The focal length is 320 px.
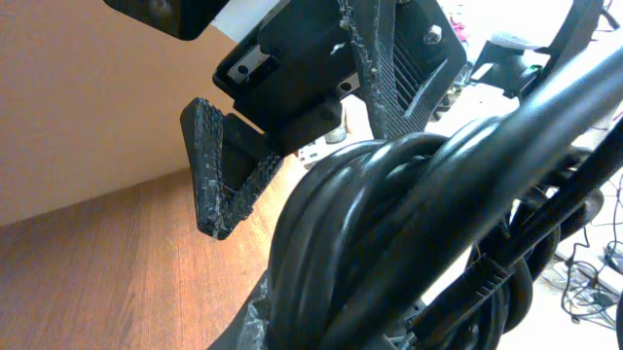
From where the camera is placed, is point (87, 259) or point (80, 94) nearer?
point (87, 259)

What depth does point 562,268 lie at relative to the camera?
136.7cm

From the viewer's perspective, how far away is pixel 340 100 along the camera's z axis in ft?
0.599

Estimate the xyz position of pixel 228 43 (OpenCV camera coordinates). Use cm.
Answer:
(-19.1, -30.3, 71.8)

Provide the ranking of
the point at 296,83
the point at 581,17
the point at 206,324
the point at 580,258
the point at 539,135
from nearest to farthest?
the point at 539,135 → the point at 296,83 → the point at 581,17 → the point at 206,324 → the point at 580,258

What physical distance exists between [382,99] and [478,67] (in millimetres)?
371

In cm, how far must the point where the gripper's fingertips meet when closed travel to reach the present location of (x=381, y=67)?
7.0

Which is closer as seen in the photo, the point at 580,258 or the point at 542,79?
the point at 542,79

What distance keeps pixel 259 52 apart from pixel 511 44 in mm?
331

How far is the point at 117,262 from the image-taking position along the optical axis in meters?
0.587

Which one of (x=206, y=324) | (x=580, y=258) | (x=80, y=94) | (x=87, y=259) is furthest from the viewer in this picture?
(x=580, y=258)

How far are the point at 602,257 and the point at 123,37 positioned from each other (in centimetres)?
180.1

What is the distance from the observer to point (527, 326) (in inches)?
48.29

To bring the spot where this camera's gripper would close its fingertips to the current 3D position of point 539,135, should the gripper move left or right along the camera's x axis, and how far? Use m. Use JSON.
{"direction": "right", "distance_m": 0.039}

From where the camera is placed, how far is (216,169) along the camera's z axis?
164 mm

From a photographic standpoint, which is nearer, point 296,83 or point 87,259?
point 296,83

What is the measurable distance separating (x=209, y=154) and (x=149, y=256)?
518 mm

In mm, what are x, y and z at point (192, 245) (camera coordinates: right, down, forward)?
(-226, 132, 595)

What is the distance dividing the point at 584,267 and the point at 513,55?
4.566ft

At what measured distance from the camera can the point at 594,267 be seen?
1.273 m

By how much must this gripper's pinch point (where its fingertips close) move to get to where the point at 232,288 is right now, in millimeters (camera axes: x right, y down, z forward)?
(-126, 146, 407)

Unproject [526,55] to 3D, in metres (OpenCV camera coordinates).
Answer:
(0.249, -0.139, 0.363)

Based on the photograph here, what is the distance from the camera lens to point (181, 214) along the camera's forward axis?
2.229 ft

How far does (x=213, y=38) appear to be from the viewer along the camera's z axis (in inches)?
27.44

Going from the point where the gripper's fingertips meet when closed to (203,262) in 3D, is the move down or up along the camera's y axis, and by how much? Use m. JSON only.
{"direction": "down", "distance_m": 0.119}

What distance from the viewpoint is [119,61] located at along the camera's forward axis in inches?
25.62

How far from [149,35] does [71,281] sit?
49.7cm
